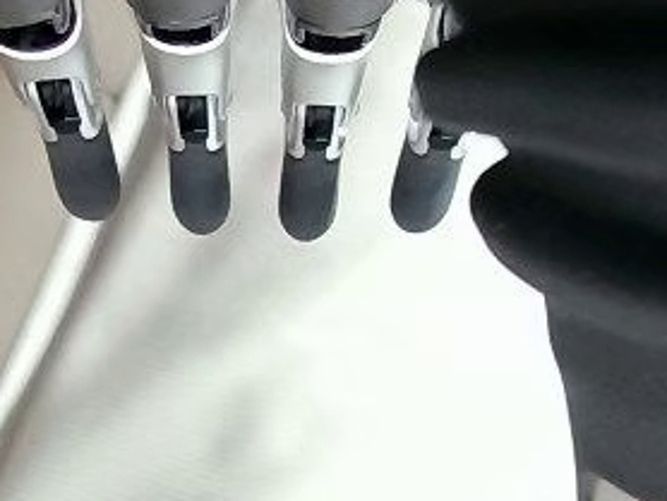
What is the depth value of pixel (x=639, y=411)?

About 0.068 m from the camera.

What is the depth value of pixel (x=620, y=478)?

About 0.073 m from the camera.

What is the depth value of pixel (x=449, y=485)?

About 0.411 m from the camera.

What is the depth value of pixel (x=245, y=358)?

About 0.378 m from the camera.

